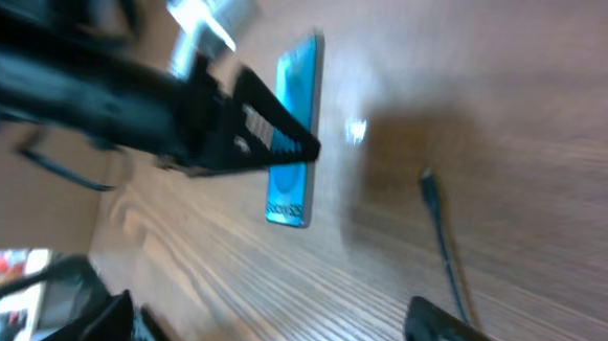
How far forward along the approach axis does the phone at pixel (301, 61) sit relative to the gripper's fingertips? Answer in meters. 0.200 m
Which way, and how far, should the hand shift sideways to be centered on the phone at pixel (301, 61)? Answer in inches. right by 0.9 in
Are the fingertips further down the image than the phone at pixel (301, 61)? yes
